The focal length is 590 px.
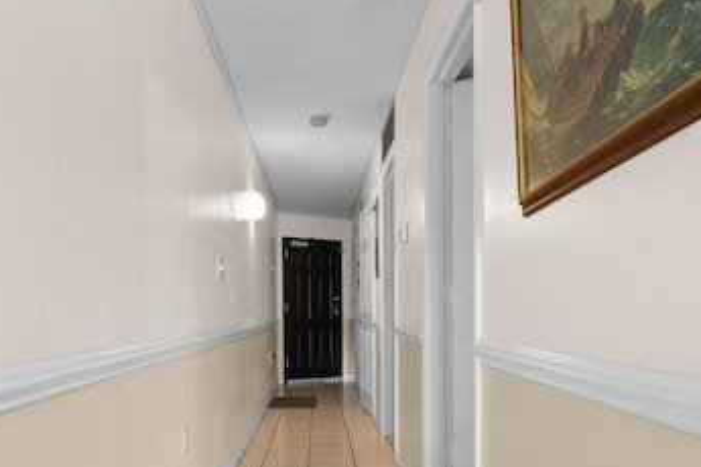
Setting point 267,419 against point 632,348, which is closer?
point 632,348

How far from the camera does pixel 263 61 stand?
137 inches

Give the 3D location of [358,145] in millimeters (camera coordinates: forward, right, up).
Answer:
(5277, 52, 747)

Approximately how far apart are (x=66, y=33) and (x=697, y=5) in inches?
47.1

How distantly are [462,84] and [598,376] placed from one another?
212cm

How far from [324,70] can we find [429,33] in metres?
0.88

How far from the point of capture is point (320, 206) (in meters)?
7.91

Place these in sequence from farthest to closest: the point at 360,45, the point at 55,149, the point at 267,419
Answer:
the point at 267,419
the point at 360,45
the point at 55,149

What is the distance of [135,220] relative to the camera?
1736 mm

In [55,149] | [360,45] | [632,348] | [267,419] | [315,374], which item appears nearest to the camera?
[632,348]

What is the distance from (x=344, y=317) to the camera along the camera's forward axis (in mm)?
8342

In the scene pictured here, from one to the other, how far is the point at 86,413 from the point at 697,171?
1291 millimetres

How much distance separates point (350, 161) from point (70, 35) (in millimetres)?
4462

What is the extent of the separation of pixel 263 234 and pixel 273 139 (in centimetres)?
110

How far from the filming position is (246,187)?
14.8ft

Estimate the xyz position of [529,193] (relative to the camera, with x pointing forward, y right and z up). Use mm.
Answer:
(1515, 437, 90)

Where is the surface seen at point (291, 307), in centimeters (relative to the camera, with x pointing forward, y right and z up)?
(796, -82, -104)

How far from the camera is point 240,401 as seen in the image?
12.9 ft

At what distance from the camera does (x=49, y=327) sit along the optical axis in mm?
1154

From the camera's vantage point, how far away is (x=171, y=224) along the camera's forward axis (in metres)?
2.18

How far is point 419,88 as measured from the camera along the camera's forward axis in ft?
10.5

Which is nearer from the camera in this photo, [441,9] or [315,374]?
[441,9]

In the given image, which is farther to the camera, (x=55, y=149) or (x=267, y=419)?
(x=267, y=419)
